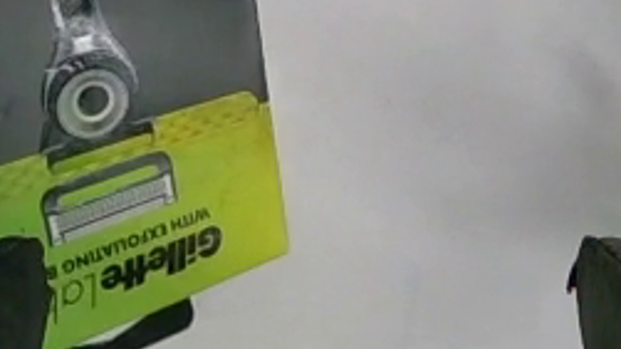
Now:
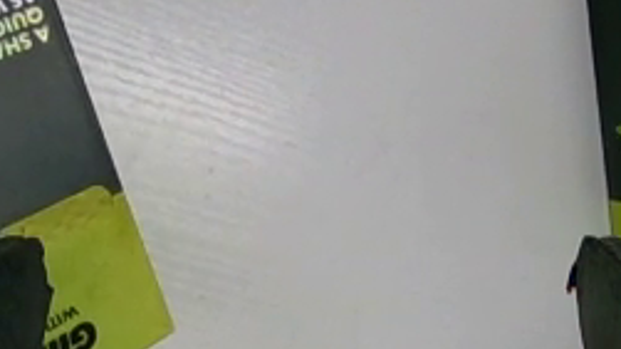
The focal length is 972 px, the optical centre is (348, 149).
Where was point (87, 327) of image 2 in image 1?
[214, 232]
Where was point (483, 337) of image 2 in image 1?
[524, 326]
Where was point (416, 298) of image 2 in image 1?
[472, 275]
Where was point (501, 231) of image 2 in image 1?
[555, 223]
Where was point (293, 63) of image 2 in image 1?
[401, 20]
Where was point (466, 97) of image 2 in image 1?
[545, 85]
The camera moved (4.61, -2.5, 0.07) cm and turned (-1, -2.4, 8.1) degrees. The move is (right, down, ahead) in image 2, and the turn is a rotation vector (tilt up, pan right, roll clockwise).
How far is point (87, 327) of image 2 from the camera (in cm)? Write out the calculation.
In image 1: (214, 232)
Lens distortion: small
Without the rotation = (214, 232) rotated by (1, 2.4, -8.1) degrees = (267, 230)
Disparity in x = 267 - 87 = 180 px
Pixels from centre = 267 - 348 = -81 px
Depth = (focal length × move right - pixels from centre × move ahead) / disparity = (972 × 4.61 - (-81) × 0.07) / 180 = (4480.92 - (-5.67)) / 180 = 4486.59 / 180 = 24.9 cm
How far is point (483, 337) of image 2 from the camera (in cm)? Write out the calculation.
In image 1: (524, 326)
Lens distortion: small
Without the rotation = (524, 326) rotated by (1, 2.4, -8.1) degrees = (588, 281)
Disparity in x = 588 - 483 = 105 px
Pixels from centre = 588 - 348 = 240 px
Depth = (focal length × move right - pixels from centre × move ahead) / disparity = (972 × 4.61 - 240 × 0.07) / 105 = (4480.92 - 16.8) / 105 = 4464.12 / 105 = 42.5 cm
